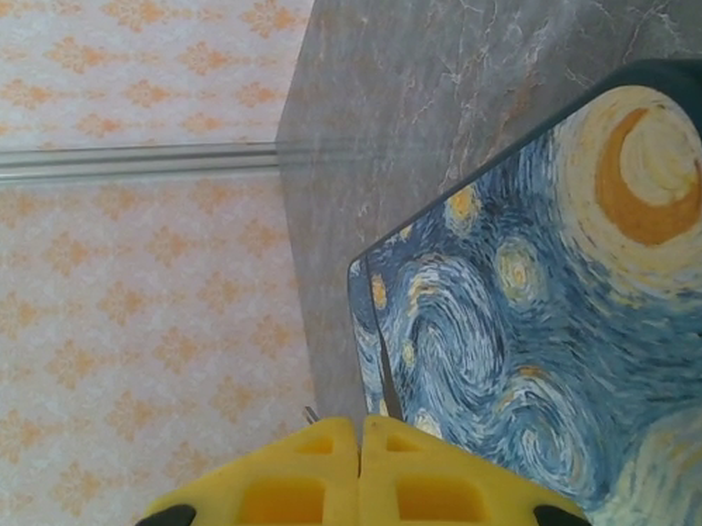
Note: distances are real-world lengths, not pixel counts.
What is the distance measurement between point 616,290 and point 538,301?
2.1cm

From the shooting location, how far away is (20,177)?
27.95 inches

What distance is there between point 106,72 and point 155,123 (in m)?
0.120

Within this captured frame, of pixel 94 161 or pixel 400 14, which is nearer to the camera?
pixel 400 14

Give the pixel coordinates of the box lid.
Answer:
(583, 328)

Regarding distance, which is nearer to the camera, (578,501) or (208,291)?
(578,501)

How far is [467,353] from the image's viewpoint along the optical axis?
137 mm

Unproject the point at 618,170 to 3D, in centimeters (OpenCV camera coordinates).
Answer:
(4.1, -1.4, 8.3)

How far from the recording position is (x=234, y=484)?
0.231 ft

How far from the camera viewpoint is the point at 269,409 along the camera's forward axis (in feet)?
2.388

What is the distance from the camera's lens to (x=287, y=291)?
30.51 inches

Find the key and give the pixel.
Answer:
[311,415]

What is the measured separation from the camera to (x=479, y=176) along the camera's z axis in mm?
123

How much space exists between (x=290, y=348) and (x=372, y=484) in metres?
0.697

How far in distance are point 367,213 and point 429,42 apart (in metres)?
0.154

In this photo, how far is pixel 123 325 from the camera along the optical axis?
71.0 cm

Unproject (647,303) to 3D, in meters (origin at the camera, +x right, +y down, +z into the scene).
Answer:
(0.044, 0.006, 0.081)

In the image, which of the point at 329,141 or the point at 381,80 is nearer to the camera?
the point at 381,80

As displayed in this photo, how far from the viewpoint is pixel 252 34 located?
0.555 metres
